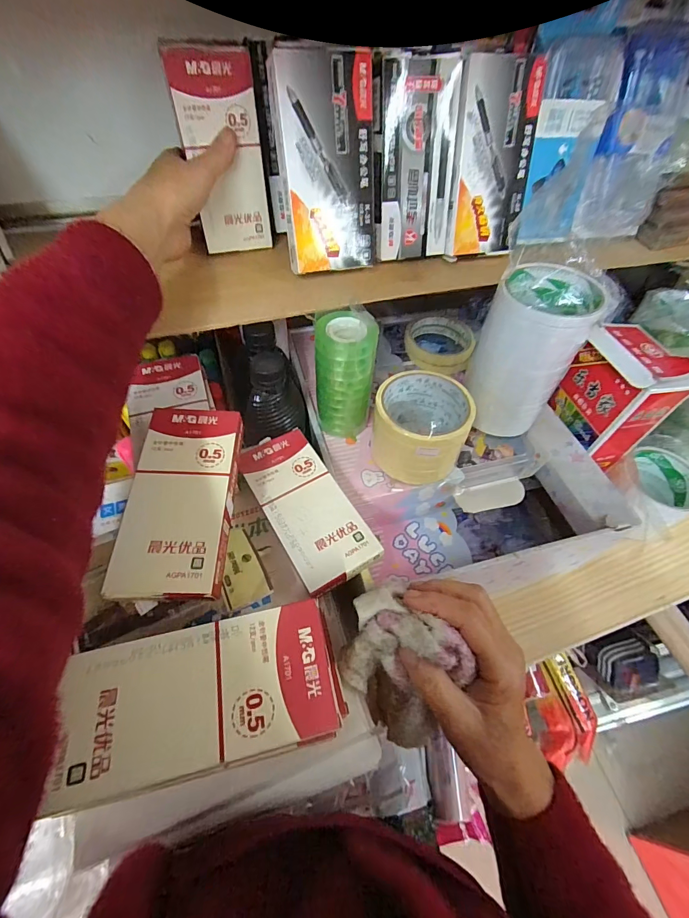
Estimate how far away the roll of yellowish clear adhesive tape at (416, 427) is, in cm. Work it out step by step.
Endpoints: (420, 370), (420, 486)
Real size ≈ 11.3 cm
Size in pixels = 486 − 370 = 116 px
Focal length ≈ 380 px
Distance = focal length × real size / size in pixels = 380 × 11.3 / 116 = 37.0 cm
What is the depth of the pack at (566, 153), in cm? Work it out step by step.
Endpoints: (589, 35), (550, 242)
Real size ≈ 21.1 cm
Size in pixels = √((589 − 550)² + (242 − 35)²) = 211 px
Distance = focal length × real size / size in pixels = 380 × 21.1 / 211 = 38.0 cm
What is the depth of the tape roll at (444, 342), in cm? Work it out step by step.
Endpoints: (404, 342), (475, 342)
Real size ≈ 9.0 cm
Size in pixels = 475 − 404 = 71 px
Distance = focal length × real size / size in pixels = 380 × 9.0 / 71 = 48.2 cm
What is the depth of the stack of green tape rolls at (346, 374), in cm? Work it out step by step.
Endpoints: (346, 309), (346, 440)
Real size ≈ 12.7 cm
Size in pixels = 440 − 309 = 131 px
Distance = focal length × real size / size in pixels = 380 × 12.7 / 131 = 36.8 cm
